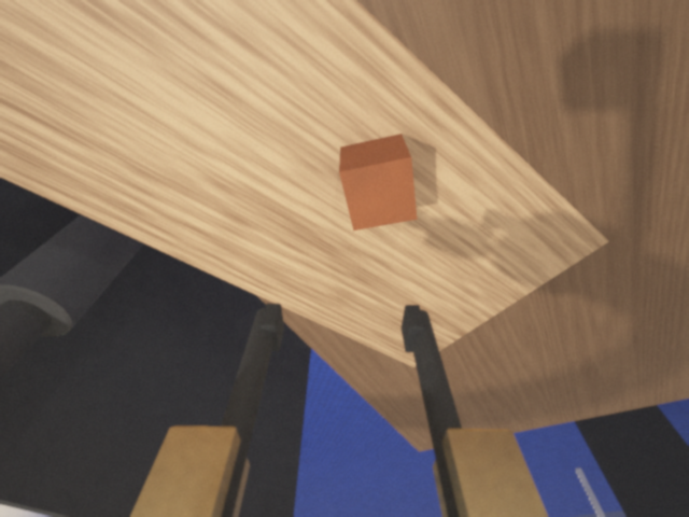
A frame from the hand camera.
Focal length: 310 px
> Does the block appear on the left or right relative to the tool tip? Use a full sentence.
Compared with the jaws, the block is off to the right.
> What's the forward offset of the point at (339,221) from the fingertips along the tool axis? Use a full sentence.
For the fingertips to be even with the point at (339,221), the arm must advance 170 mm.
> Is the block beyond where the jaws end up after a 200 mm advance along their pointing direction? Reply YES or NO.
NO
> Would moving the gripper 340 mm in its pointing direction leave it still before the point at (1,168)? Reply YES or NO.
NO
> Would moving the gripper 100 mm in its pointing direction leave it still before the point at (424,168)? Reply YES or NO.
YES
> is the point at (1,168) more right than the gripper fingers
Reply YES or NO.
NO
